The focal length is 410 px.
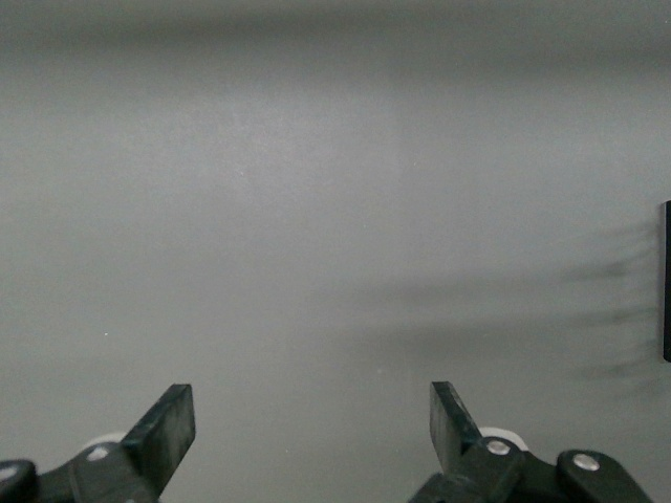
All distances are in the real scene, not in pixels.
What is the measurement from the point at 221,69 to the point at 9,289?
1.404 ft

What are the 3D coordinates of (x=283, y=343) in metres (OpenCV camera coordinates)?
(-0.078, 0.123, 0.572)

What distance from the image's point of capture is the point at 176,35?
0.518 meters

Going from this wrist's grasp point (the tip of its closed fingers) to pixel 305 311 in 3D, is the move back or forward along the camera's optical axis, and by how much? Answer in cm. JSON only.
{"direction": "forward", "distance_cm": 40.1}

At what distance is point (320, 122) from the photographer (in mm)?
530

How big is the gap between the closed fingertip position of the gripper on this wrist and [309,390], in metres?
0.438

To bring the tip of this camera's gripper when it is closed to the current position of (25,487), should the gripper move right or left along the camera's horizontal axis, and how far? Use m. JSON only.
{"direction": "left", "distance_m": 0.064}

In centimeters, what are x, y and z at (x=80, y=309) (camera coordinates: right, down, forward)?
(-36.6, 7.6, 57.1)

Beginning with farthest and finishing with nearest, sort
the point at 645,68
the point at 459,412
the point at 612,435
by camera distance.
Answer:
the point at 612,435 > the point at 645,68 > the point at 459,412

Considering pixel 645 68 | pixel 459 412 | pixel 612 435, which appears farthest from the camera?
pixel 612 435

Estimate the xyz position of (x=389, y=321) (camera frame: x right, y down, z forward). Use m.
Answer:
(0.070, 0.091, 0.565)

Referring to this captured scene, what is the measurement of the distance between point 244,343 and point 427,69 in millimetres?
441

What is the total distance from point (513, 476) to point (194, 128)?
21.36 inches

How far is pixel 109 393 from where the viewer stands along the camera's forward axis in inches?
23.12

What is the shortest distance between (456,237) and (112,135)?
0.479 metres

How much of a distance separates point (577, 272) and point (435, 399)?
505 millimetres

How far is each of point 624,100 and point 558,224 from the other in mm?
177

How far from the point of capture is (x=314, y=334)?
0.570 m

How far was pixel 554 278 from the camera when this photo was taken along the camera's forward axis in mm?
553

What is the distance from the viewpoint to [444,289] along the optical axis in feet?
1.830

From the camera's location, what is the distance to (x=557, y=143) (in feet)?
1.733

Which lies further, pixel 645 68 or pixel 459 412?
pixel 645 68

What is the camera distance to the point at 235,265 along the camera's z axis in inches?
21.97

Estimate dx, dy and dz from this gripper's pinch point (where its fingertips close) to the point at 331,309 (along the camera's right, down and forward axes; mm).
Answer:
(1, 12, 400)

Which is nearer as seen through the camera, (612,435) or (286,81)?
(286,81)

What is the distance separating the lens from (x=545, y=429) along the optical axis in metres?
0.583
